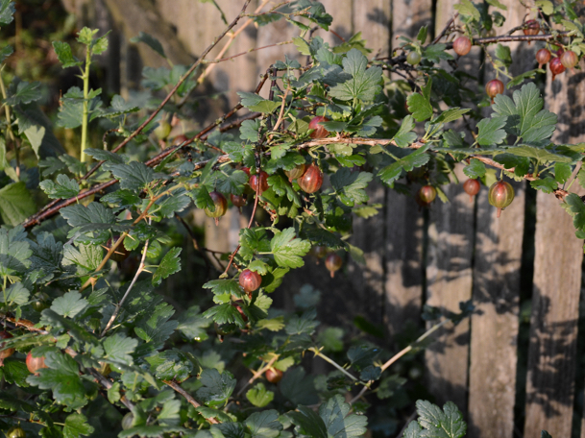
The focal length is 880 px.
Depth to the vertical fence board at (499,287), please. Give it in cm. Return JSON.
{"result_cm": 102}
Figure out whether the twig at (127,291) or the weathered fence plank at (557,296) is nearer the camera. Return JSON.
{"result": "twig"}
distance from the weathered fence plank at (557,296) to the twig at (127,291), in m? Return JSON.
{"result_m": 0.52}
